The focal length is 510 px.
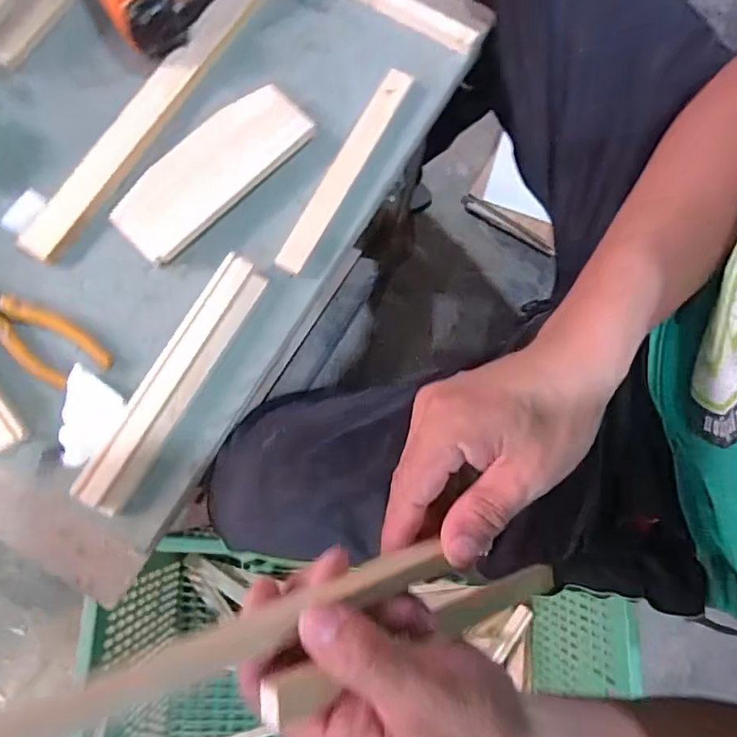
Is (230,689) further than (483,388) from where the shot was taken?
Yes

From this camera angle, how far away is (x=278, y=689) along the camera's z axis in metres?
0.191

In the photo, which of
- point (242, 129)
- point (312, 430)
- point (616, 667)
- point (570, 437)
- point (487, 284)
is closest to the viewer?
point (570, 437)

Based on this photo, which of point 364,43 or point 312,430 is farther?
point 364,43

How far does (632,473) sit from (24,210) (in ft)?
1.830

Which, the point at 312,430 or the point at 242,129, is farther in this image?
the point at 242,129

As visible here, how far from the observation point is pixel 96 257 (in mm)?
454

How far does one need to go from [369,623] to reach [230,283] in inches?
12.31

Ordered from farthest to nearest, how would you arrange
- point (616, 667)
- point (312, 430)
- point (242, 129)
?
point (616, 667) > point (242, 129) > point (312, 430)

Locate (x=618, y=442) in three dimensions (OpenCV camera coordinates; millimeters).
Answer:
(196, 59, 404)

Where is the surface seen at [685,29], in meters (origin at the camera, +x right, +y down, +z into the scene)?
(0.267, -0.285, 0.450)

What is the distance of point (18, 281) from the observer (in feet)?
1.441

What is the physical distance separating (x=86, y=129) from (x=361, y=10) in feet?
0.965

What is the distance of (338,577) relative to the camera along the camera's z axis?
0.229 m

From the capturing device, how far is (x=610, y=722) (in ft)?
0.840

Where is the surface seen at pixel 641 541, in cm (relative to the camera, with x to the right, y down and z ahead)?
(20.7, 13.1, 38.7)

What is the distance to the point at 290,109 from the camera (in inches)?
18.76

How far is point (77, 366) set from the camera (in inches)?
16.33

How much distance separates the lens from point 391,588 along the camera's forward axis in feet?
0.788

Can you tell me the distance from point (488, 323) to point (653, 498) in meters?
0.599

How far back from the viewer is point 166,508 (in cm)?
40.7

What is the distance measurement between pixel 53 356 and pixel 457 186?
81.6cm

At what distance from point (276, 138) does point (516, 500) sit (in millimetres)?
389
